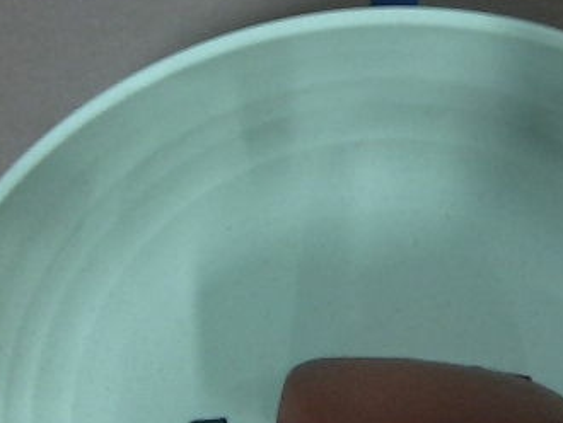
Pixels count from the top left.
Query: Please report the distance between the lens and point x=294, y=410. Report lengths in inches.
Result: Somewhere near 6.0 inches.
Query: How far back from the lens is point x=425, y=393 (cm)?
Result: It's 15.0 centimeters away.
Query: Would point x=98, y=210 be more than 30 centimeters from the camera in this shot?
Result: no
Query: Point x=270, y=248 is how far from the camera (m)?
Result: Approximately 0.170 meters.
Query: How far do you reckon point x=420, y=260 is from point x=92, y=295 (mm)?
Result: Roughly 69 millimeters in a straight line.
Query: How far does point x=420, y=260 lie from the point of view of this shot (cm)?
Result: Depth: 16.9 centimeters.
